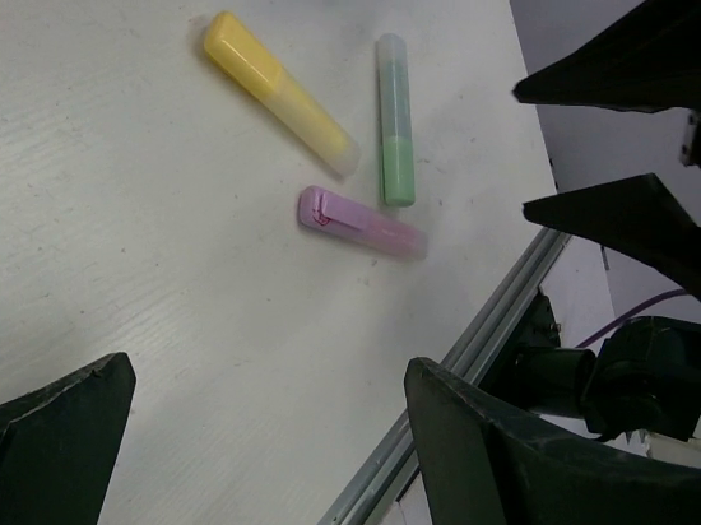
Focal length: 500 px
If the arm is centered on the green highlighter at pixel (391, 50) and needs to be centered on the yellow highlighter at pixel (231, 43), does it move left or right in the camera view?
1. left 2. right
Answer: 1
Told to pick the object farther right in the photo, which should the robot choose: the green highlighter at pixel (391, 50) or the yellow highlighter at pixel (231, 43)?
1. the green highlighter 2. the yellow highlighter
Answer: 1
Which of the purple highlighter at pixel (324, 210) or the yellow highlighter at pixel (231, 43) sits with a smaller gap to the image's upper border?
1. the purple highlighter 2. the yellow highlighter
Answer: 2
